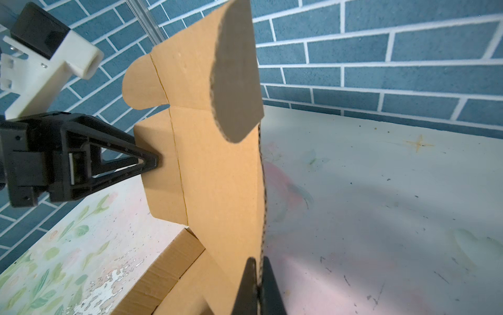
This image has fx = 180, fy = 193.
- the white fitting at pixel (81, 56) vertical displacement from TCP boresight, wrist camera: up: 9.8 centimeters
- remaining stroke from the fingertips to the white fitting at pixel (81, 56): 12.3 centimeters
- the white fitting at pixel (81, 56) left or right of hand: left
